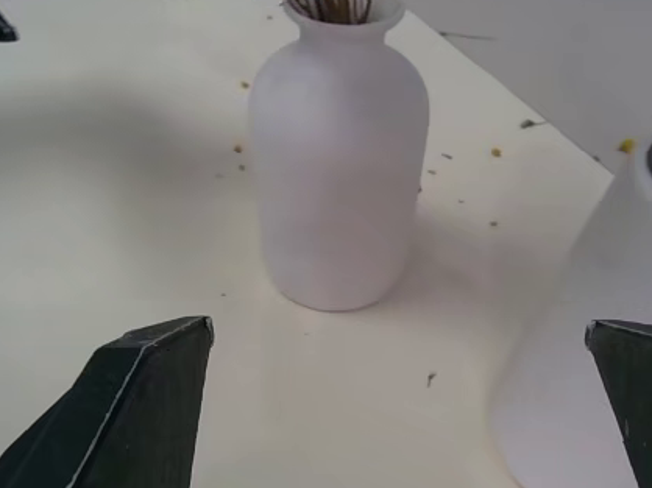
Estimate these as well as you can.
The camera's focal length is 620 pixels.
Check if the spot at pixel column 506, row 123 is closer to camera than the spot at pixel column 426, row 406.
Nope

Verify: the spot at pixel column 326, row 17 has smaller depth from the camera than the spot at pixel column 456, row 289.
Yep

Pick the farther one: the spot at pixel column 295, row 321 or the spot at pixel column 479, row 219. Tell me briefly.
Probably the spot at pixel column 479, row 219.

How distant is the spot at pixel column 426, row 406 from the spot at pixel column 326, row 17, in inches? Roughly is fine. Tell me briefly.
The distance is about 7 inches.

